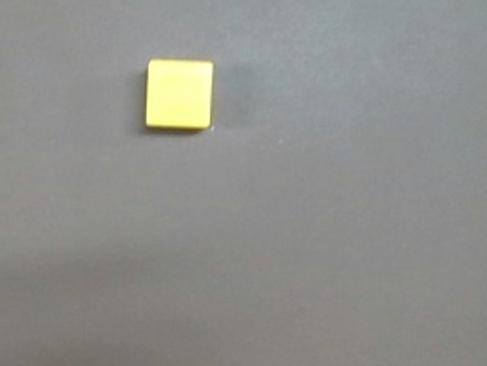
What's the depth of the block at <178, 93> in this frame? No need to be exact. Use a full sentence. -> From the viewpoint of this photo, the block at <178, 93> is 550mm away.
How wide should I open the fingers to get around the block at <178, 93>? No need to be exact. Use a full sentence. -> For the block at <178, 93>, the width is 50mm.
